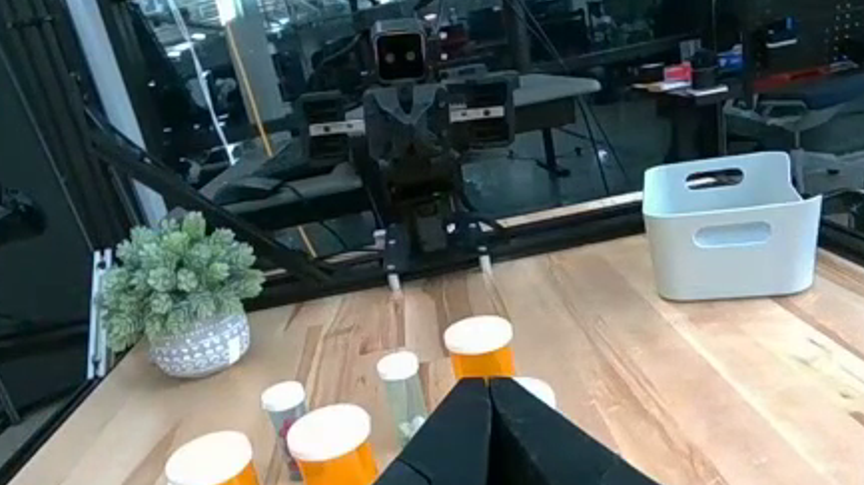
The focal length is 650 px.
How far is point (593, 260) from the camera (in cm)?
70.5
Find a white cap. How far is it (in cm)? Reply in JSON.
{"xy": [328, 432], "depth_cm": 35.2}
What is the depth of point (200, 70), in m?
3.489
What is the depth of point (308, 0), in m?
3.325
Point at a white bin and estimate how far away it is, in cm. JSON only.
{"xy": [731, 232], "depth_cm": 52.7}
